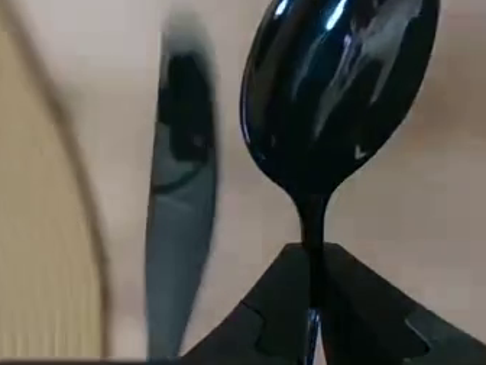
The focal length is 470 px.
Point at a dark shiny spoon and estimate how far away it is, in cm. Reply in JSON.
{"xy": [340, 52], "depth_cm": 9.0}
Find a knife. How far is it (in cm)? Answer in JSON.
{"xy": [182, 178], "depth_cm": 13.9}
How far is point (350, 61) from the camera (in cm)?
9.0
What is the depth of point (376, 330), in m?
0.065
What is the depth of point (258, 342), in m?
0.061
